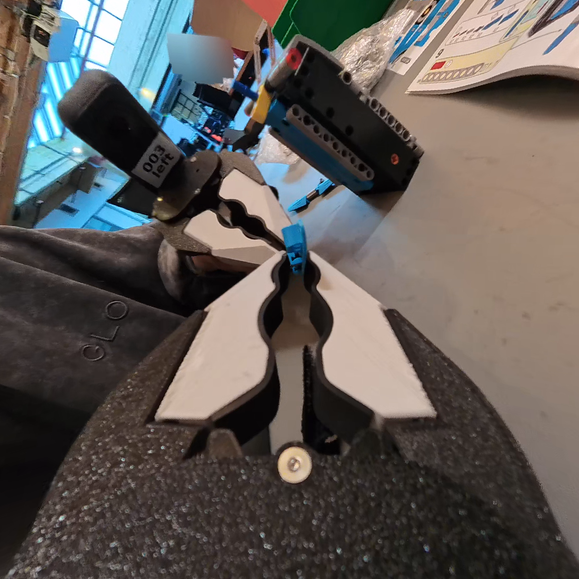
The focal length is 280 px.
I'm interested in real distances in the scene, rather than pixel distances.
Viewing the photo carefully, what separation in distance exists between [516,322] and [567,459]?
0.048m

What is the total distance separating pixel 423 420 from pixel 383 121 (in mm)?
184

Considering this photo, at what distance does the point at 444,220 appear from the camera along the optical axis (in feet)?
0.535

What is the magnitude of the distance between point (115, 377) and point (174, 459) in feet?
0.969

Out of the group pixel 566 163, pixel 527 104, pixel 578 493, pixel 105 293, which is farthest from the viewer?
pixel 105 293

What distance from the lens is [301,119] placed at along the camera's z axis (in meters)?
0.167

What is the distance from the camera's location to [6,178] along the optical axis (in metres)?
4.367

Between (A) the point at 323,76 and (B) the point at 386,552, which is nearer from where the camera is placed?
(B) the point at 386,552

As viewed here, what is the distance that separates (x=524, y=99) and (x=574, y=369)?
0.480 feet

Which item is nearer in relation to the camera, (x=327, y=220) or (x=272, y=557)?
(x=272, y=557)

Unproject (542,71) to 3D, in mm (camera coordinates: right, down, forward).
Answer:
(119, -103, 127)

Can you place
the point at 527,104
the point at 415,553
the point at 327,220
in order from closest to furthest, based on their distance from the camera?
the point at 415,553 < the point at 527,104 < the point at 327,220

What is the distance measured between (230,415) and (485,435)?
5.5 centimetres

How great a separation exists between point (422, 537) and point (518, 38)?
23.5cm

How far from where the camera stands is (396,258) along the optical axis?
0.182 meters

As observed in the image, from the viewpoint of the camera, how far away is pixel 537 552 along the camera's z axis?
44 millimetres

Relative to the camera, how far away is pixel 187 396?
2.73 inches

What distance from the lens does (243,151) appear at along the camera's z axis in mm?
761

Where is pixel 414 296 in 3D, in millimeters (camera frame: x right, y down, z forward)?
(72, 3, 159)

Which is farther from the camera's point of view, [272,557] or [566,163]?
[566,163]

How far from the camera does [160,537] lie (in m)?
0.045

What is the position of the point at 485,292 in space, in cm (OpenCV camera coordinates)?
(9.1, 0.1, 12.8)

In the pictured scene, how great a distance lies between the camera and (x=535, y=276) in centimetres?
11.4
